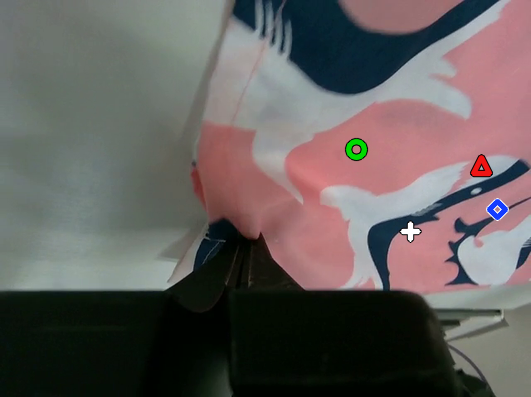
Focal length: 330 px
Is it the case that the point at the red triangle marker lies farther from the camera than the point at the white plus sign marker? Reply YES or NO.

NO

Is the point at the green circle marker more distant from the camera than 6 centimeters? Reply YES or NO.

YES

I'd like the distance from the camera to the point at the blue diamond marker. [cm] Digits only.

19.1

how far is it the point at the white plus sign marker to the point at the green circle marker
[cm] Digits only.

8.8

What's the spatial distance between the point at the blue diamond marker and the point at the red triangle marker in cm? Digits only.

5.8

